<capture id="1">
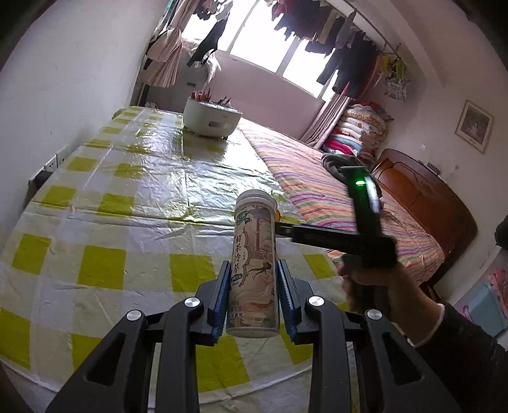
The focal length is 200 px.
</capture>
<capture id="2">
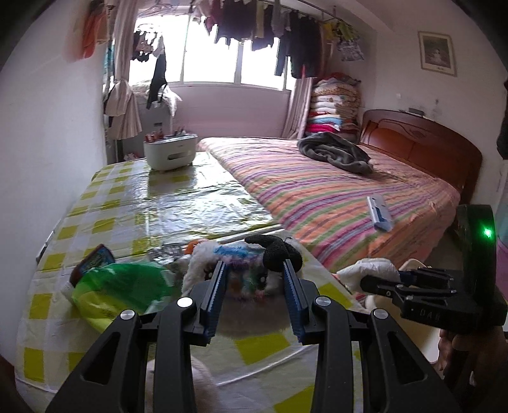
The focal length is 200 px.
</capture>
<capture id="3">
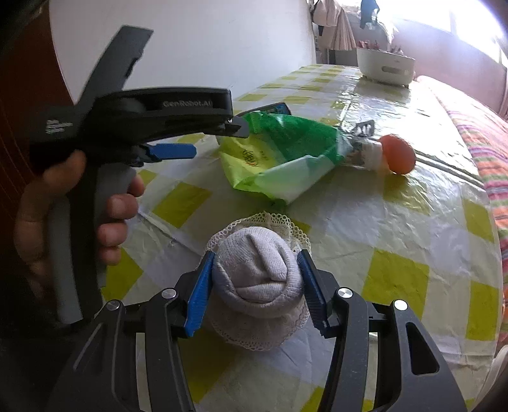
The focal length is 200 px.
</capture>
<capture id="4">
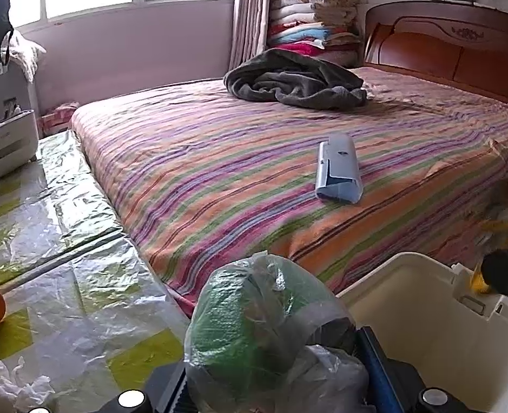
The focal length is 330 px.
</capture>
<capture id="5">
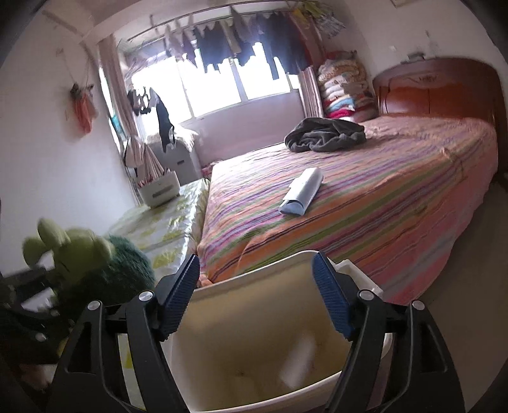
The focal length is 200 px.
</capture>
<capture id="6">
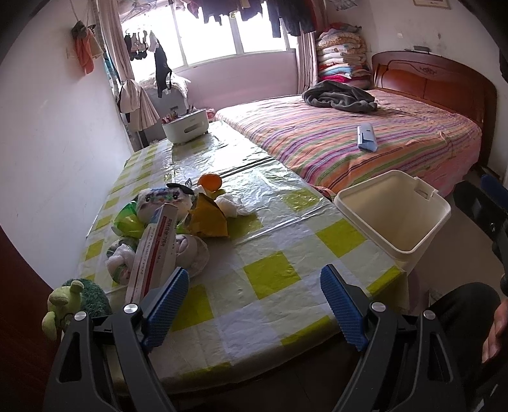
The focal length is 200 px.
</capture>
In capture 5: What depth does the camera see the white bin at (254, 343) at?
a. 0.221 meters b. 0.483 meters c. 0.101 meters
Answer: a. 0.221 meters
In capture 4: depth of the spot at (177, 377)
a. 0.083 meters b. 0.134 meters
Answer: a. 0.083 meters
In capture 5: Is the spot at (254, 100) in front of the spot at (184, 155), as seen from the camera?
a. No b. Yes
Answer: a. No
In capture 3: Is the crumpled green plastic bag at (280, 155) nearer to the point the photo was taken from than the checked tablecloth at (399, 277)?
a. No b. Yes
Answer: a. No
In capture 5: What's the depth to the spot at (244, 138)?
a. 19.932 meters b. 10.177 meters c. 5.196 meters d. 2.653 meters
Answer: d. 2.653 meters
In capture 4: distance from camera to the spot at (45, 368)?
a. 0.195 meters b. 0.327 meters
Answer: a. 0.195 meters
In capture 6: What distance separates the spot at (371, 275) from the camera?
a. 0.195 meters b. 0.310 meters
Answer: a. 0.195 meters
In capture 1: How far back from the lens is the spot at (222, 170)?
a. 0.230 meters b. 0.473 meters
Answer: b. 0.473 meters
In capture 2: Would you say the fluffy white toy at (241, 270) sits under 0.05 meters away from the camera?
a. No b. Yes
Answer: a. No
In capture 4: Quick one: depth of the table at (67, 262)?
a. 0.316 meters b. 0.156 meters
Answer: a. 0.316 meters
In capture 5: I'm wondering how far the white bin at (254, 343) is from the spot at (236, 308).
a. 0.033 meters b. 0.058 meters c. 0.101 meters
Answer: b. 0.058 meters
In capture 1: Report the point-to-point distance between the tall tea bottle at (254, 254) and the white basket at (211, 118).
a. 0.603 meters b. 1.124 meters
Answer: a. 0.603 meters
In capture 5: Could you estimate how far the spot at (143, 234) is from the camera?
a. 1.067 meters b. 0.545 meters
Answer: b. 0.545 meters
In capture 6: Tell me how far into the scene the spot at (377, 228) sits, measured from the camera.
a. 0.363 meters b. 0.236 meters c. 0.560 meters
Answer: a. 0.363 meters
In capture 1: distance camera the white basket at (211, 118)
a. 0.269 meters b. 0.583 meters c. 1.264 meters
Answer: b. 0.583 meters
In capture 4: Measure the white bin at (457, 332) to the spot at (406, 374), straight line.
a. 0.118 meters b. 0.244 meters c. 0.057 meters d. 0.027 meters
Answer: b. 0.244 meters
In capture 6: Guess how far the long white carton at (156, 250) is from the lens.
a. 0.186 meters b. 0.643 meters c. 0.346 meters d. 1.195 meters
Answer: a. 0.186 meters
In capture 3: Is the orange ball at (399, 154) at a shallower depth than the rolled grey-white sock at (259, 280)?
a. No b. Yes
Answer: a. No
